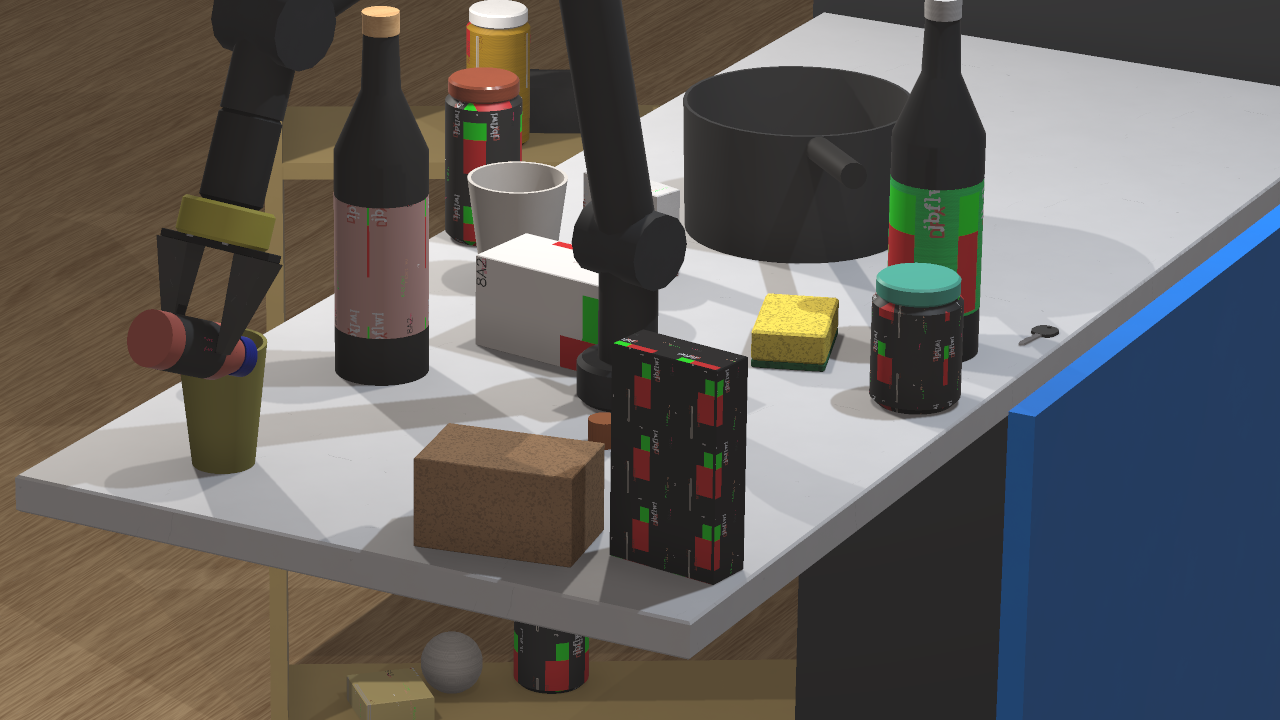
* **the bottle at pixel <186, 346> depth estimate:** 3.91 meters
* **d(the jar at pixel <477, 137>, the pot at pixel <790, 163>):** 0.27 meters
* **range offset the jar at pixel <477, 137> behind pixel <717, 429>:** 0.70 meters
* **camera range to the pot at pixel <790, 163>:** 4.60 meters
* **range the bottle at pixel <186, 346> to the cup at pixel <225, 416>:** 0.24 meters
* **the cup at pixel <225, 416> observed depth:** 4.14 meters
